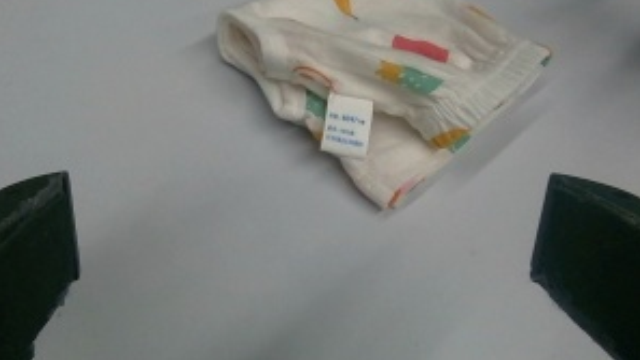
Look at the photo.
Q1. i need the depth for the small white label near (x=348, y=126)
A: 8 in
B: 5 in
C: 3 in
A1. A

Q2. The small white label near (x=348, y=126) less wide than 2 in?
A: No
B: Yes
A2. B

